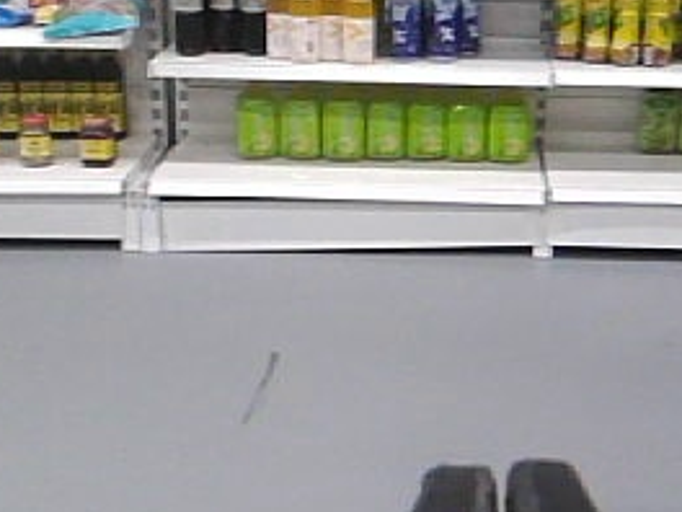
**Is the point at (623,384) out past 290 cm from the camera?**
No.

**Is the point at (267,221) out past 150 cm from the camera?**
Yes.

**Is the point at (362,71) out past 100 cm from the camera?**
Yes.

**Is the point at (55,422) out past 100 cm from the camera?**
Yes.

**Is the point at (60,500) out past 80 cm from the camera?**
Yes.

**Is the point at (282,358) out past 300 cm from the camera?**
No.

